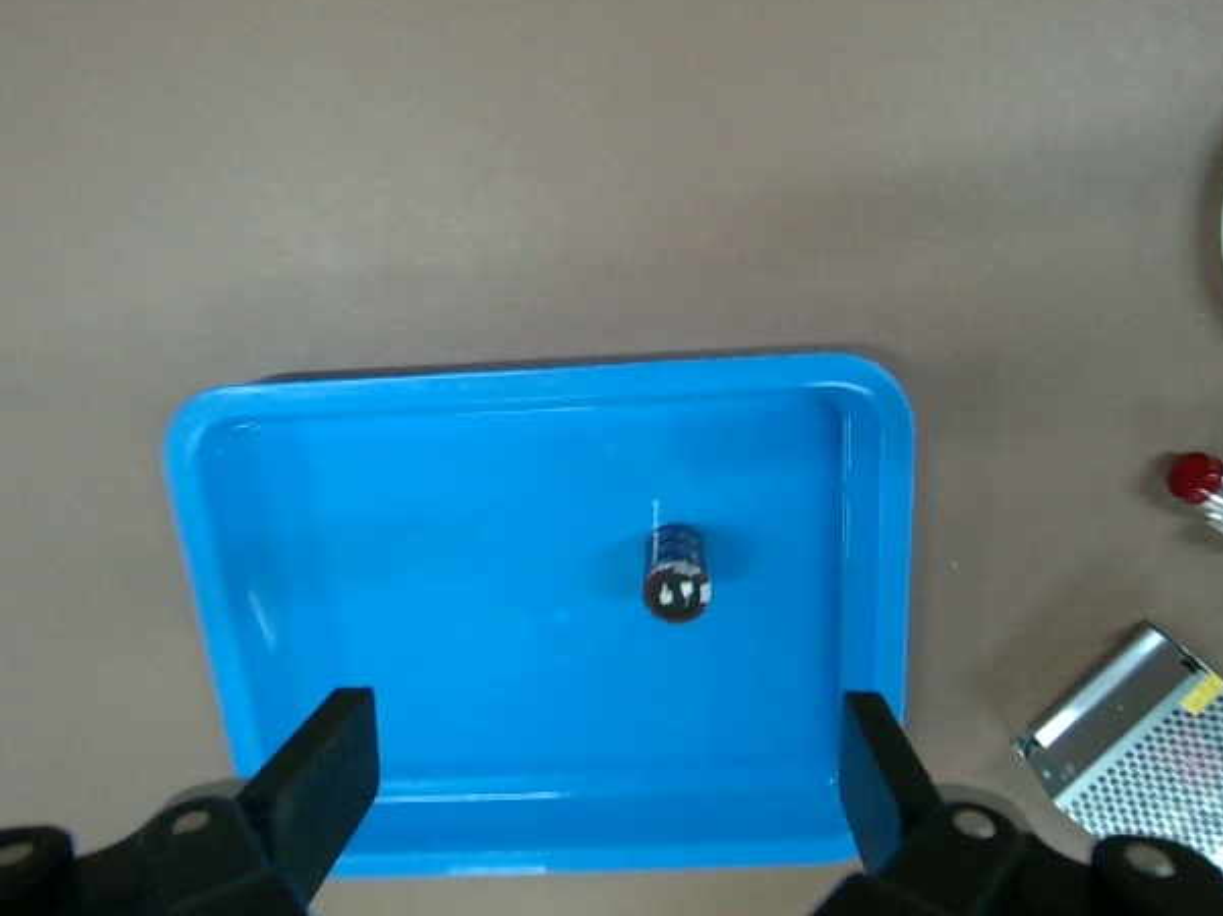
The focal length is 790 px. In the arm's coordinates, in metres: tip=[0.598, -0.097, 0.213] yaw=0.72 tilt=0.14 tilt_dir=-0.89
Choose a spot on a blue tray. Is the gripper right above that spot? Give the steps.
Blue tray: pixel (422, 538)
Where the gripper would land: (638, 463)
Gap right in the image ≈ -0.106 m
Gap up in the image ≈ -0.036 m
Image right, in the arm's axes = (cos(yaw), sin(yaw)) = (cos(0.72), sin(0.72)) = (0.752, 0.659)
Image up, in the arm's axes = (-sin(yaw), cos(yaw)) = (-0.659, 0.752)
Move = gap right × image right + gap up × image up = -0.106 × (0.752, 0.659) + (-0.036) × (-0.659, 0.752) = (-0.056, -0.097) m
New position = tip + move = (0.598, -0.097) + (-0.056, -0.097) = (0.542, -0.194) m
Length of the move = √((-0.056)² + (-0.097)²) = 0.112 m
Lined up (within 0.02 m)? 0.112 ≥ 0.02, so no
